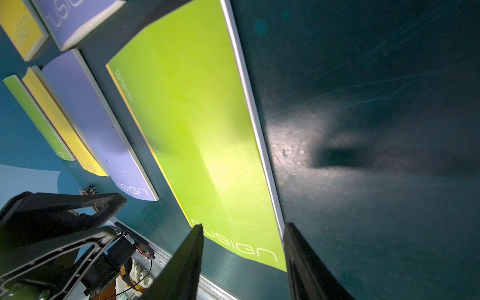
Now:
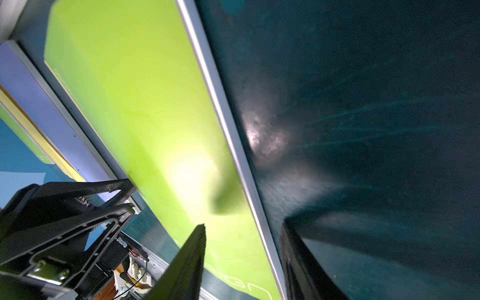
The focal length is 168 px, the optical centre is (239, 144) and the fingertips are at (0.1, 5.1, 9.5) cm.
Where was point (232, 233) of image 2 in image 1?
[246, 198]
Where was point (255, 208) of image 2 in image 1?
[267, 171]
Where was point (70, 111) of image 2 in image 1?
[111, 107]
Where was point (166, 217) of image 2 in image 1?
[188, 195]
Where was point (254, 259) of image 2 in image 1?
[263, 220]
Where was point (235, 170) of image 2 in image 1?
[254, 141]
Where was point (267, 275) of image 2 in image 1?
[274, 235]
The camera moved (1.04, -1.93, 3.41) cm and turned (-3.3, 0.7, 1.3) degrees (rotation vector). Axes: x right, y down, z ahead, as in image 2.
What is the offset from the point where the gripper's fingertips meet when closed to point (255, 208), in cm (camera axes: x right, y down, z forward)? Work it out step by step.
Same point in image 1: (267, 171)
Lens distortion: small
With the camera's turn undone = (267, 171) rotated by (3.3, -0.7, -1.3) degrees = (265, 161)
Shift in y = 161 − 208 = -47 px
Pixels from centre = 161 − 144 = 17 px
Depth = (focal length × move down − pixels from centre × move ahead) / shift = (168 × (-1.93) − 17 × 3.41) / (-47) = (-324.24 − 57.97) / (-47) = -382.21 / (-47) = 8.1 cm
Right of the camera ≈ 0.8 cm
Down from the camera ≈ 2.9 cm
Offset = (right, down, depth) − fingertips = (0.8, 2.9, 8.1) − (0.1, 5.1, 9.5) = (0.7, -2.2, -1.4) cm
Between the fingers? no
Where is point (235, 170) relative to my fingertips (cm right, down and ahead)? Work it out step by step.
Same point in image 1: (254, 141)
Lens distortion: small
With the camera's turn undone = (254, 141) rotated by (3.3, -0.7, -1.3) degrees = (252, 131)
Shift in y = 131 − 170 = -39 px
Pixels from centre = 131 − 144 = -13 px
Depth = (focal length × move down − pixels from centre × move ahead) / shift = (168 × (-1.93) − (-13) × 3.41) / (-39) = (-324.24 − (-44.33)) / (-39) = -279.91 / (-39) = 7.2 cm
Right of the camera = (x − centre x) × depth / focal length = (235 − 239) × 7.2 / 168 = -0.2 cm
Down from the camera = (y − centre y) × depth / focal length = (170 − 144) × 7.2 / 168 = 1.1 cm
Offset = (right, down, depth) − fingertips = (-0.2, 1.1, 7.2) − (0.1, 5.1, 9.5) = (-0.3, -4.0, -2.3) cm
Between the fingers? no
